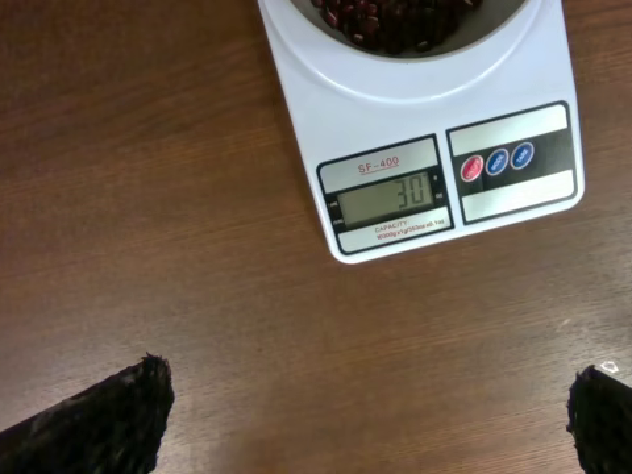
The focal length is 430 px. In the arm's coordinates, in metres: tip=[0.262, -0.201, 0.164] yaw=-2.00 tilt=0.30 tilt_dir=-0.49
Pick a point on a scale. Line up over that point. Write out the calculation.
Scale: at (437, 132)
Where the gripper would land: (372, 254)
Gap right in the picture ≈ 0.035 m
Gap up in the picture ≈ 0.069 m
Picture right, in the arm's axes = (cos(yaw), sin(yaw)) = (cos(-2.00), sin(-2.00)) = (-0.416, -0.909)
Picture up, in the arm's axes = (-sin(yaw), cos(yaw)) = (0.909, -0.416)
Move = gap right × picture right + gap up × picture up = 0.035 × (-0.416, -0.909) + 0.069 × (0.909, -0.416) = (0.048, -0.061) m
Target = tip + move = (0.262, -0.201) + (0.048, -0.061) = (0.310, -0.262) m
Length of the move = √(0.048² + (-0.061)²) = 0.078 m
Lined up before the move (within 0.02 m)? 0.078 ≥ 0.02, so no
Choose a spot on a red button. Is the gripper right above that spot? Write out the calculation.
Red button: at (473, 166)
Where the gripper would land: (372, 254)
Gap right in the picture ≈ 0.057 m
Gap up in the picture ≈ 0.051 m
Picture right, in the arm's axes = (cos(yaw), sin(yaw)) = (cos(-2.00), sin(-2.00)) = (-0.416, -0.909)
Picture up, in the arm's axes = (-sin(yaw), cos(yaw)) = (0.909, -0.416)
Move = gap right × picture right + gap up × picture up = 0.057 × (-0.416, -0.909) + 0.051 × (0.909, -0.416) = (0.023, -0.073) m
Target = tip + move = (0.262, -0.201) + (0.023, -0.073) = (0.285, -0.274) m
Length of the move = √(0.023² + (-0.073)²) = 0.077 m
Lined up (within 0.02 m)? 0.077 ≥ 0.02, so no
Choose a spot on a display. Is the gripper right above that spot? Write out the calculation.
Display: at (402, 195)
Where the gripper would land: (372, 254)
Gap right in the picture ≈ 0.017 m
Gap up in the picture ≈ 0.034 m
Picture right, in the arm's axes = (cos(yaw), sin(yaw)) = (cos(-2.00), sin(-2.00)) = (-0.416, -0.909)
Picture up, in the arm's axes = (-sin(yaw), cos(yaw)) = (0.909, -0.416)
Move = gap right × picture right + gap up × picture up = 0.017 × (-0.416, -0.909) + 0.034 × (0.909, -0.416) = (0.024, -0.030) m
Target = tip + move = (0.262, -0.201) + (0.024, -0.030) = (0.286, -0.231) m
Length of the move = √(0.024² + (-0.030)²) = 0.038 m
Lined up (within 0.02 m)? 0.038 ≥ 0.02, so no
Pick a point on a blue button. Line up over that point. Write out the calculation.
Blue button: at (523, 156)
Where the gripper would land: (372, 254)
Gap right in the picture ≈ 0.085 m
Gap up in the picture ≈ 0.057 m
Picture right, in the arm's axes = (cos(yaw), sin(yaw)) = (cos(-2.00), sin(-2.00)) = (-0.416, -0.909)
Picture up, in the arm's axes = (-sin(yaw), cos(yaw)) = (0.909, -0.416)
Move = gap right × picture right + gap up × picture up = 0.085 × (-0.416, -0.909) + 0.057 × (0.909, -0.416) = (0.016, -0.101) m
Target = tip + move = (0.262, -0.201) + (0.016, -0.101) = (0.278, -0.302) m
Length of the move = √(0.016² + (-0.101)²) = 0.102 m
Lined up before the move (within 0.02 m)? 0.102 ≥ 0.02, so no
